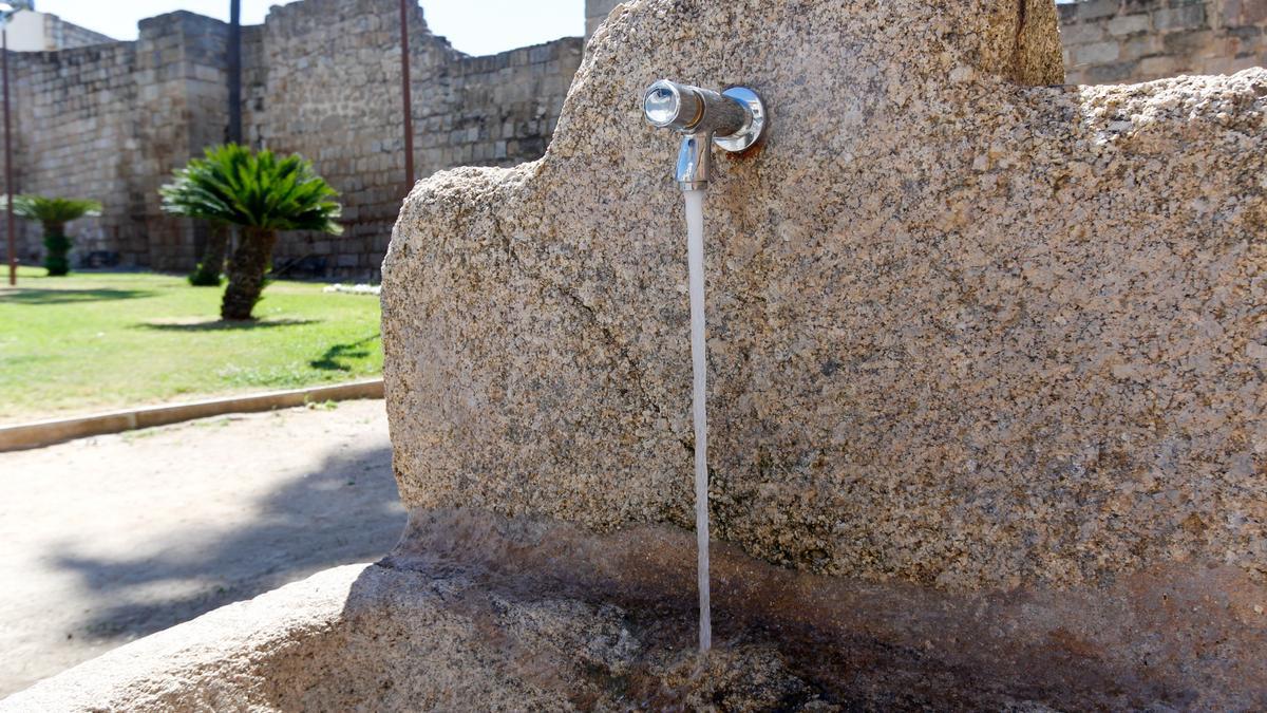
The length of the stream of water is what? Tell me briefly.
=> Around 12.2 in long.
